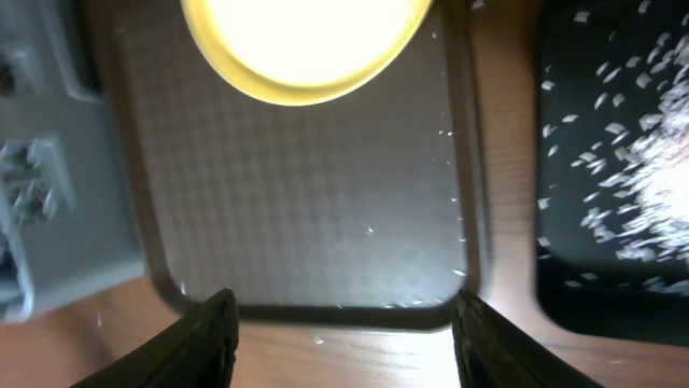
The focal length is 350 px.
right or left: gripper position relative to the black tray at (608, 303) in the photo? Left
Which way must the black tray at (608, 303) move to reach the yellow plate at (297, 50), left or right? Left
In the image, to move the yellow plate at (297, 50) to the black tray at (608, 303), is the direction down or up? Down
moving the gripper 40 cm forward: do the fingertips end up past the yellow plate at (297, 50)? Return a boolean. True
